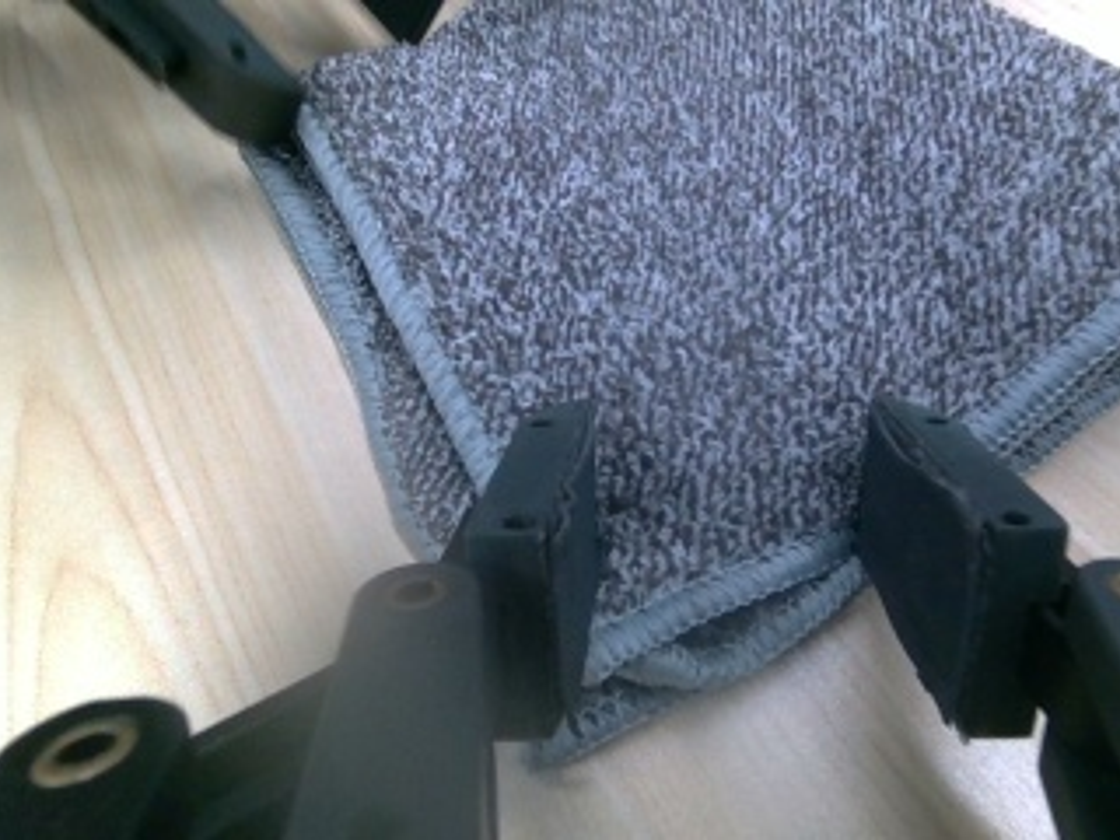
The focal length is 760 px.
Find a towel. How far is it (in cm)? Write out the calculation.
Location: (764, 225)
Opposite edges: (376, 463), (1076, 46)
Apparent span = √((1076 − 376)² + (463 − 46)²) = 815 px
Real span ≈ 13.9 cm
Depth = focal length × real span / apparent span = 760 × 13.9 / 815 = 13.0 cm
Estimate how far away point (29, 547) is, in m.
0.123
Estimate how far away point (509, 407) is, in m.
0.101
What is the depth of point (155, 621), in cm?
11.5
